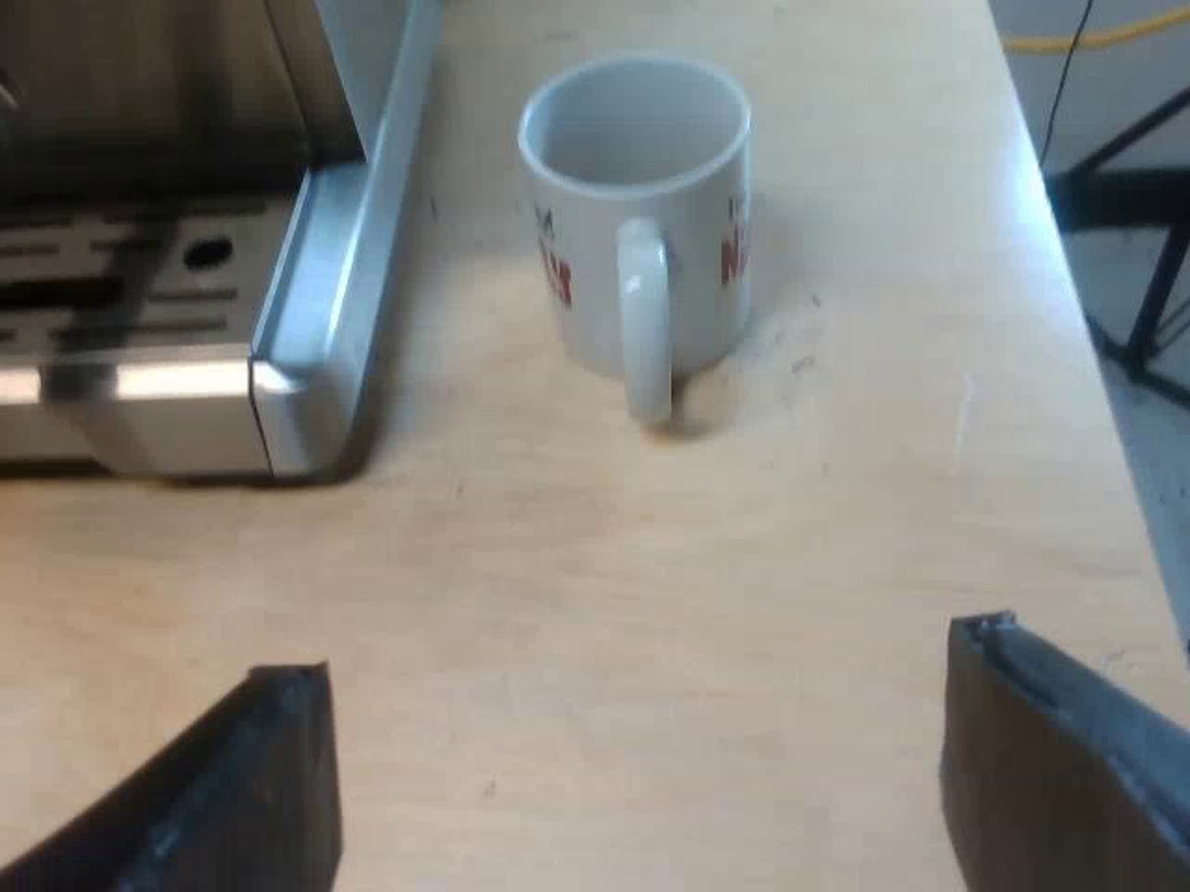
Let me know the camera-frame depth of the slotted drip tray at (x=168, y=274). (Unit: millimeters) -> 427 mm
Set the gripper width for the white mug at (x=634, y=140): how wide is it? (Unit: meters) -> 0.08 m
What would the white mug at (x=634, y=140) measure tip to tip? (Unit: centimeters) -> 14 cm
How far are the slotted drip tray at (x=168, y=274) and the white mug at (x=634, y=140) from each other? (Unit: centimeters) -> 18 cm
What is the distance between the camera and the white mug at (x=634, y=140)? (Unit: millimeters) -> 446 mm
